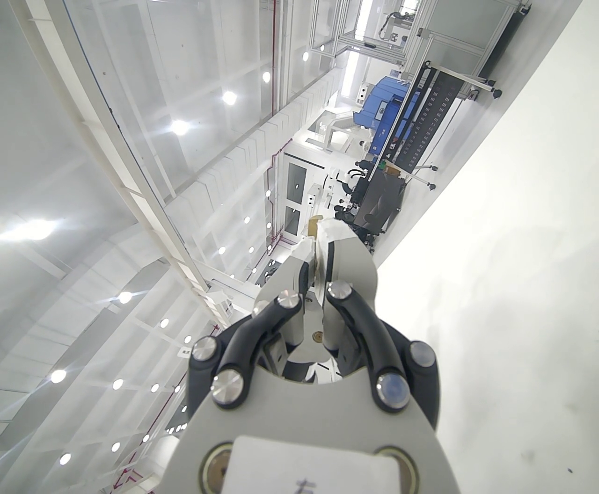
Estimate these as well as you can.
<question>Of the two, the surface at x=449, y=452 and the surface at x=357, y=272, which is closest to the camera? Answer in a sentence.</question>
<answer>That's the surface at x=357, y=272.</answer>
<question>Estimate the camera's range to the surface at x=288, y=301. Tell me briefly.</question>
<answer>Maybe 10.0 cm.</answer>
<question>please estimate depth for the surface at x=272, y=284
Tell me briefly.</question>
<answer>Roughly 11.2 cm from the viewpoint.</answer>
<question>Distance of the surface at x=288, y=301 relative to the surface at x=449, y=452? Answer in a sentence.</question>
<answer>The distance is about 25.8 cm.</answer>
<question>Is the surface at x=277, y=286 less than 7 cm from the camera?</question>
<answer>No</answer>
